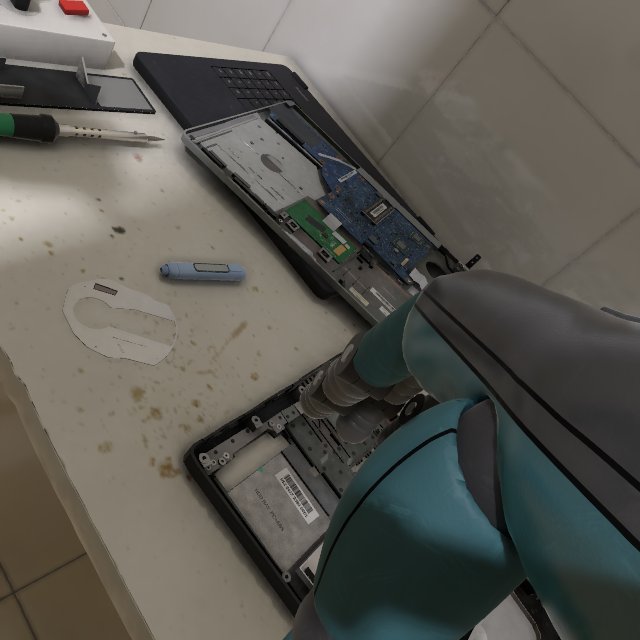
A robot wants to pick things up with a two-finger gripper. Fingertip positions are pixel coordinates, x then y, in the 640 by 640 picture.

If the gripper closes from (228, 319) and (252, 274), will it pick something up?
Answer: No

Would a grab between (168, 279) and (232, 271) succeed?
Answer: No

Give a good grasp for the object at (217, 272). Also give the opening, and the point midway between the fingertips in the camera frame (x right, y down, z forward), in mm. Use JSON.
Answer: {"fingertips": [[197, 260], [208, 290]], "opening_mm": 35, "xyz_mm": [-109, -42, 546]}

